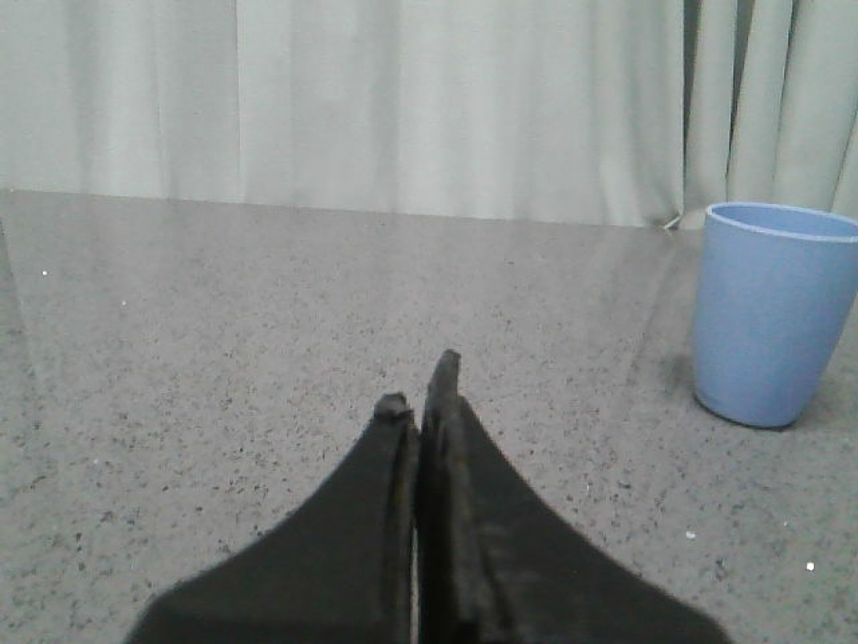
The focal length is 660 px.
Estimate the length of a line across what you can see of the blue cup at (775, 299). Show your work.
True size ≈ 12.3 cm
Edges: (762, 425), (786, 206)
Size in the image = sqrt((786 - 762)^2 + (425 - 206)^2) = 220 px
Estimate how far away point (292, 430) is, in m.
0.323
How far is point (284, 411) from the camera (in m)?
0.339
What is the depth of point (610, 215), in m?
0.797
